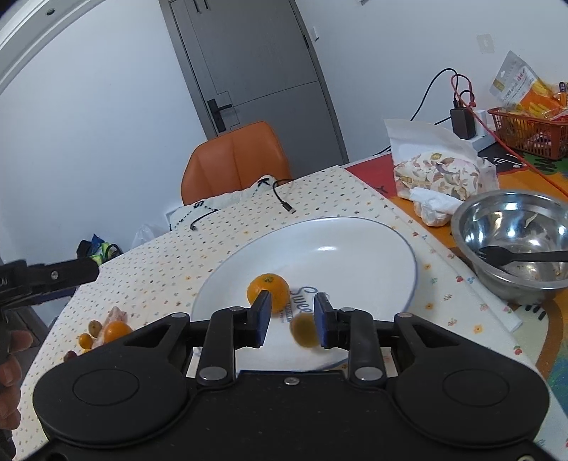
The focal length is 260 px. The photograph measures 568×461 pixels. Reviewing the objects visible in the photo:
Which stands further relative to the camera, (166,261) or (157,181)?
(157,181)

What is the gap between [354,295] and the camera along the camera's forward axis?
0.233m

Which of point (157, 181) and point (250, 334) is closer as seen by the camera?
point (250, 334)

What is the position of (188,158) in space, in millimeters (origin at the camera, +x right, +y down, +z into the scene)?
(-707, -516, 1676)

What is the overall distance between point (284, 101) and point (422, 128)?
1565 mm

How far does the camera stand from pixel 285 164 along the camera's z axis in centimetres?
87.9

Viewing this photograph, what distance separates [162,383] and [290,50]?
6.367 ft

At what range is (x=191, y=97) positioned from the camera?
4.933ft

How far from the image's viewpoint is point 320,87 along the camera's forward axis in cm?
164.6

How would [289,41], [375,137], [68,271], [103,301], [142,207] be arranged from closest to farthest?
[68,271], [103,301], [375,137], [289,41], [142,207]

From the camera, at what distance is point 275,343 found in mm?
214

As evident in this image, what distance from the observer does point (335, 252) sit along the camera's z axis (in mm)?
290

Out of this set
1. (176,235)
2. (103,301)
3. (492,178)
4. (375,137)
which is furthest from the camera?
(375,137)

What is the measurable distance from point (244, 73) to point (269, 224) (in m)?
1.518

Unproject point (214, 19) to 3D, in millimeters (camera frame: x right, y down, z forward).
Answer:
(-523, -1454, 1300)

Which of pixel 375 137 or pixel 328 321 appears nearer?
pixel 328 321

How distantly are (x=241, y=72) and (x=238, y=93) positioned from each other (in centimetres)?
14.9

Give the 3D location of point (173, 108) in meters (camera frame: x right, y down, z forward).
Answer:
(-0.792, -0.845, 1.517)

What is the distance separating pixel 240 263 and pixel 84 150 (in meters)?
1.971

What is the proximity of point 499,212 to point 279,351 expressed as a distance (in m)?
0.247

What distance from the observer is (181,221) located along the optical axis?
95.9 cm

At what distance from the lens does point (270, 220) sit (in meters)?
0.462

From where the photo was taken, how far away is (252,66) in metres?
1.503
